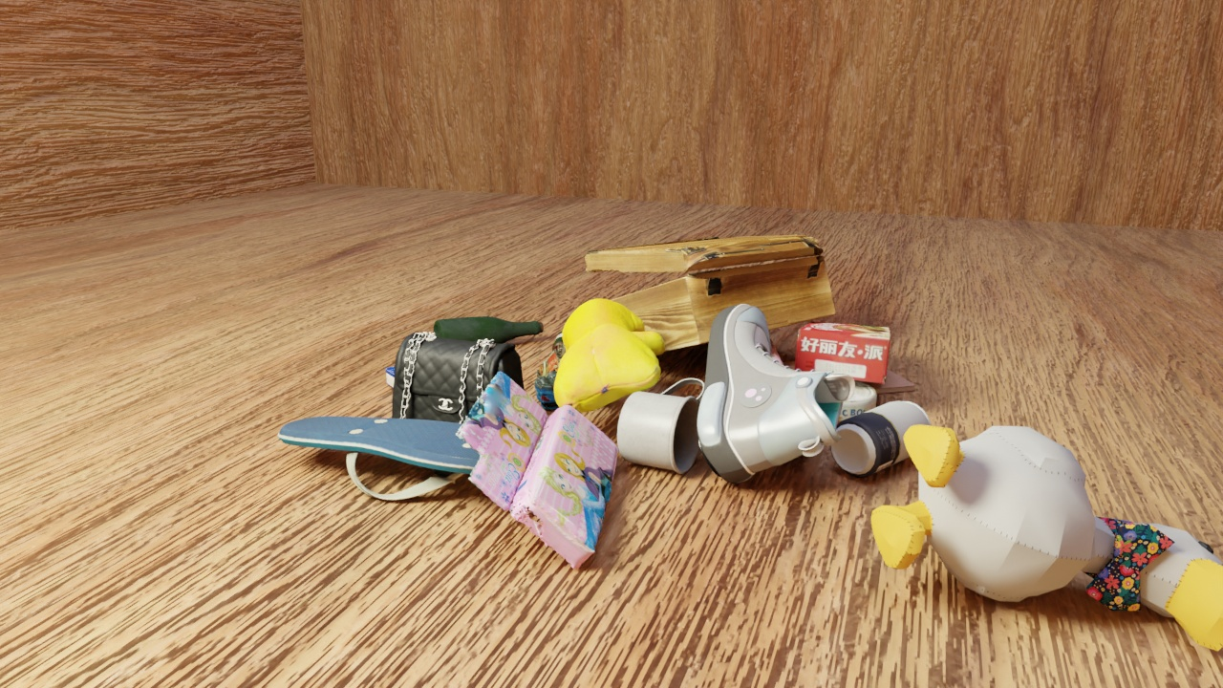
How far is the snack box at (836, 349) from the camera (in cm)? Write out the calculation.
Edge pixels: (795, 348), (889, 356)
True span across the line of sight: about 12.8 cm
Apparent span = sqrt((889 - 795)^2 + (356 - 348)^2) = 94 px
Focal length: about 880 px
Distance = focal length * true span / apparent span = 880 * 12.8 / 94 = 119.8 cm
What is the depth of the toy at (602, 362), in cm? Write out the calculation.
Edge pixels: (595, 298), (595, 410)
True span across the line of sight: about 13.5 cm
Apparent span = 410 - 298 = 112 px
Distance = focal length * true span / apparent span = 880 * 13.5 / 112 = 106.1 cm
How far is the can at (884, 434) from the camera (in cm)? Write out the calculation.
Edge pixels: (833, 457), (929, 418)
True span across the line of sight: about 11.5 cm
Apparent span = sqrt((929 - 833)^2 + (457 - 418)^2) = 104 px
Distance = focal length * true span / apparent span = 880 * 11.5 / 104 = 97.3 cm
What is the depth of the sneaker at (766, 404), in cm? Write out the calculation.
Edge pixels: (742, 303), (742, 482)
True span across the line of sight: about 19.5 cm
Apparent span = 482 - 303 = 179 px
Distance = focal length * true span / apparent span = 880 * 19.5 / 179 = 95.9 cm
